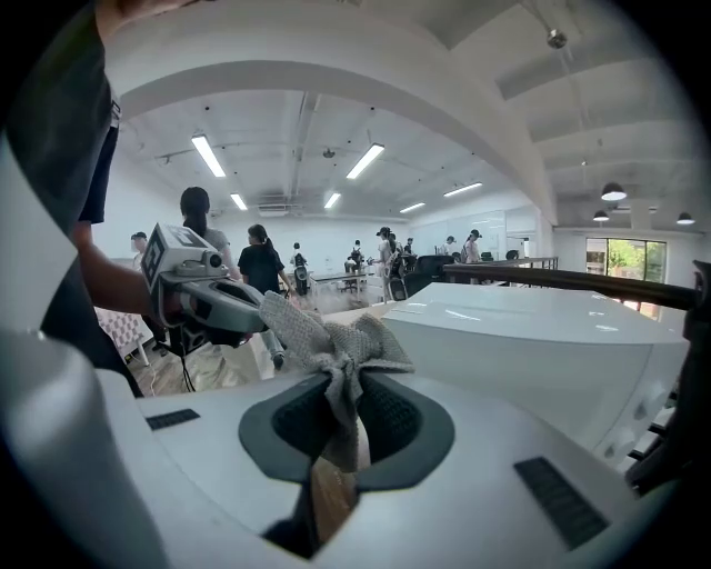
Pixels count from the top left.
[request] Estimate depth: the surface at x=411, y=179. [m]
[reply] 4.258 m
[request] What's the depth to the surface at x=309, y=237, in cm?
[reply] 539.1 cm
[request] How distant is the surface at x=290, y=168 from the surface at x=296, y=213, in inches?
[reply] 75.1 in
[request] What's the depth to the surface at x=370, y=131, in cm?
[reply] 251.0 cm
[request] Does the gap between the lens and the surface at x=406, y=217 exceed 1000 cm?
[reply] no
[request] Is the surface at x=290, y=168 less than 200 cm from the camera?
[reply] no
